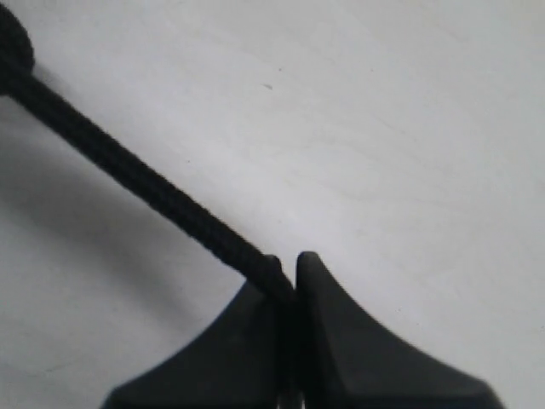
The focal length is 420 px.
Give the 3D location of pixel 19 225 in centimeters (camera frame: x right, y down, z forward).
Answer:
(-8.4, 1.3, 14.1)

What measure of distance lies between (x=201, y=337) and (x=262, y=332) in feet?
0.036

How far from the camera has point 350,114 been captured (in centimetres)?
18.8

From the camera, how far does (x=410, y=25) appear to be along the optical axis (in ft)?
0.642

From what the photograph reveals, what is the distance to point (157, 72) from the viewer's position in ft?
0.503

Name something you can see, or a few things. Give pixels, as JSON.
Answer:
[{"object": "cord", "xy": [128, 169]}]

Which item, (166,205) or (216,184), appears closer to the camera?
(166,205)

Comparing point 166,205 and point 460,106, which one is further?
point 460,106

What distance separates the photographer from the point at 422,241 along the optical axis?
212 millimetres

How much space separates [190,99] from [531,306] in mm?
230

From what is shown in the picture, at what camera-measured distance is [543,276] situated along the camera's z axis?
0.826 feet

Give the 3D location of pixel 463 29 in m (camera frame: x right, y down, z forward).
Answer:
(0.095, -0.078, 0.209)

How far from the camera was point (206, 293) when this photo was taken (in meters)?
0.169

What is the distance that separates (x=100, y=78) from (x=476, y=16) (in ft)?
0.592

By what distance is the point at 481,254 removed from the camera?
0.752 feet

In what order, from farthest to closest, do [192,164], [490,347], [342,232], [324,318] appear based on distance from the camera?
[490,347], [342,232], [192,164], [324,318]

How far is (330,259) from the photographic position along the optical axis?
191 millimetres

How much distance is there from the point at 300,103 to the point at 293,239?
0.191 feet
